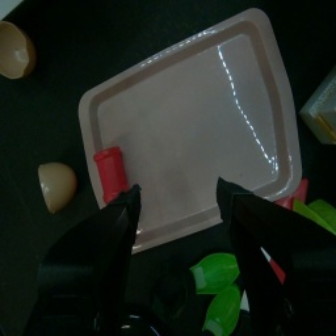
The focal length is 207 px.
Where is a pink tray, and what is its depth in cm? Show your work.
Pixel: (197, 112)
Edge pixels: (89, 175), (291, 92)
Apparent size = √((291 − 89)² + (175 − 92)²) = 218 px
Actual size ≈ 22.2 cm
Distance from the camera = focal length × actual size / apparent size = 207 × 22.2 / 218 = 21.1 cm
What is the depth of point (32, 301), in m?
0.25
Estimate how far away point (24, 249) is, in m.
0.25
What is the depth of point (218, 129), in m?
0.22
